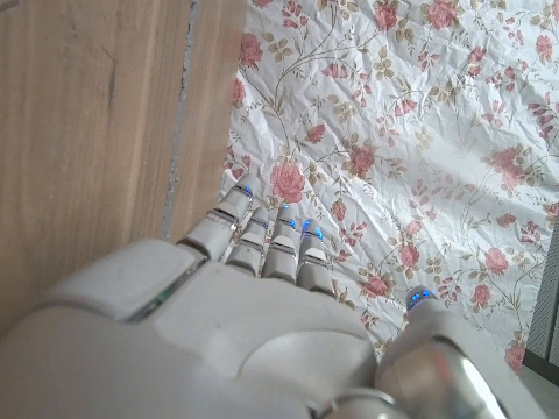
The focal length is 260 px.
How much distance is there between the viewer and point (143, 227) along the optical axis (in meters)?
0.267

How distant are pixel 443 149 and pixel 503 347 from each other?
493 millimetres

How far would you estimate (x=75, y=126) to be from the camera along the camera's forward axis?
16.8 cm

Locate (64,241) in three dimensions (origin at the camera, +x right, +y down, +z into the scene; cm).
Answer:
(-12.8, 1.8, 17.2)

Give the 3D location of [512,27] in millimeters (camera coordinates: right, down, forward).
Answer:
(517, -372, 538)

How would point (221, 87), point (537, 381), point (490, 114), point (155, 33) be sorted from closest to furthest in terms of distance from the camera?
point (155, 33) → point (221, 87) → point (490, 114) → point (537, 381)

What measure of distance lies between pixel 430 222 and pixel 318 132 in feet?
1.076

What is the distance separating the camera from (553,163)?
563mm

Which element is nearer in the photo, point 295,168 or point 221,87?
point 221,87

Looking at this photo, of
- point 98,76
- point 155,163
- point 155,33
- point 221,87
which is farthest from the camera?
point 221,87

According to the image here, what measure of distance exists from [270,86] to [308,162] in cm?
16.6

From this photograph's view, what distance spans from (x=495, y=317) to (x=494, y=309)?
0.021 m

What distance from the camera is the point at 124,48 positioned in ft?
0.659

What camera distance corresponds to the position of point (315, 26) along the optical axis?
0.550 m

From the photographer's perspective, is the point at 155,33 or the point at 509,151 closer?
the point at 155,33

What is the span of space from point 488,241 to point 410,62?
1.420ft

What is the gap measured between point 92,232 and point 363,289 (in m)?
0.532

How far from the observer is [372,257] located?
1.897 ft

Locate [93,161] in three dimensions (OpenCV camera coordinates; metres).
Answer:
(-0.120, -0.029, 0.187)

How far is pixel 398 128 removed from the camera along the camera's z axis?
56.4cm

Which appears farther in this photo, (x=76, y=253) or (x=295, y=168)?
(x=295, y=168)

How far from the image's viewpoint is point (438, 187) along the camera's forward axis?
22.65 inches

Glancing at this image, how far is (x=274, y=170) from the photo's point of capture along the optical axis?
1.891ft
